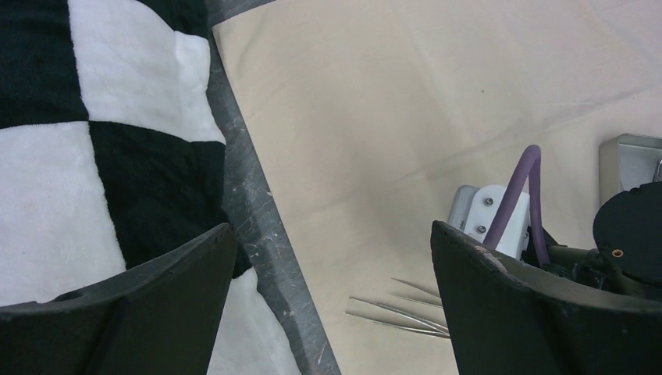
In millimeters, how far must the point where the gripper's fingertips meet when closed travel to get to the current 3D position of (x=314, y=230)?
253

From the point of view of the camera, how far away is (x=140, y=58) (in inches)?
12.28

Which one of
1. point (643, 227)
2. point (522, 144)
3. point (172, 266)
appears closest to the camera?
point (172, 266)

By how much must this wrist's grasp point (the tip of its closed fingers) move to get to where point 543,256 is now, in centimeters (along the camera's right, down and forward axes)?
(15.4, 3.1, 9.6)

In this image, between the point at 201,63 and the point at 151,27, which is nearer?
the point at 151,27

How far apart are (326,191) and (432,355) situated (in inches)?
8.61

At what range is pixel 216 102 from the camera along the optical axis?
43.9 cm

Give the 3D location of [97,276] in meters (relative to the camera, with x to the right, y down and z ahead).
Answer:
(-0.159, 0.059, 0.222)

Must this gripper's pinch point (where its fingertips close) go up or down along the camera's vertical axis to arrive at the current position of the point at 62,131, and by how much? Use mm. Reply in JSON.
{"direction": "up", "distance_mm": 59}

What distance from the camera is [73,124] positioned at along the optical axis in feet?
0.81

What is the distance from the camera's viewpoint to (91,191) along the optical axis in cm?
23.6

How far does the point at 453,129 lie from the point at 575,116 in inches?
6.29

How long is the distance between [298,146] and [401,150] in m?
0.13

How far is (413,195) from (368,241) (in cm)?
7.7

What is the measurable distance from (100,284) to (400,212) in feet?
1.14

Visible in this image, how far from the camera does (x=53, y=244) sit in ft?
0.70

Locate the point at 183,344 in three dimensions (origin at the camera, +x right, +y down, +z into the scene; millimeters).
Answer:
(-44, 45, 97)

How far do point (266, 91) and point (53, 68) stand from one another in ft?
0.73

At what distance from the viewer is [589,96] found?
1.417 feet

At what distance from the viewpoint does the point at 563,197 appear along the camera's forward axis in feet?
1.33

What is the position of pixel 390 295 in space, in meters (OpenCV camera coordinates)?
(0.062, 0.122, 0.383)

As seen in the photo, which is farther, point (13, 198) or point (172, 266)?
point (13, 198)

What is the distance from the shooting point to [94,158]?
0.805 feet

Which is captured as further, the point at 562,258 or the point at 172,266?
the point at 562,258

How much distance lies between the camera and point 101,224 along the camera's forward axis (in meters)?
0.23

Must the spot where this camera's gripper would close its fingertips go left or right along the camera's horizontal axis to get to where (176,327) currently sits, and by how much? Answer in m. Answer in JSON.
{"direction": "left", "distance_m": 0.042}

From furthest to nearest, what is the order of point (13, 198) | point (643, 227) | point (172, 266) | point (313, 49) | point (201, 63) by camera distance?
point (313, 49), point (201, 63), point (13, 198), point (643, 227), point (172, 266)
